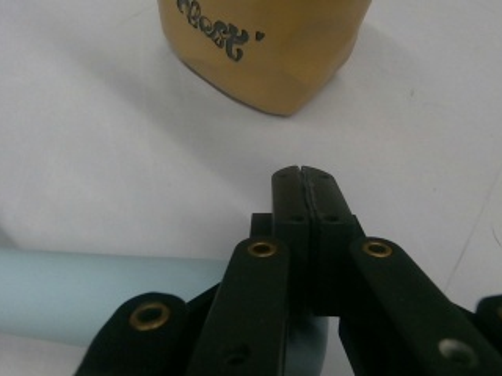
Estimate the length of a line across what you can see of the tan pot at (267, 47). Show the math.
Real size ≈ 7.0 cm
Edge pixels: (179, 57), (347, 57)
Size in the image = 347 − 179 = 168 px
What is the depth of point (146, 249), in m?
0.113
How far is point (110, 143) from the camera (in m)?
0.130
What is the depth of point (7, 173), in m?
0.118
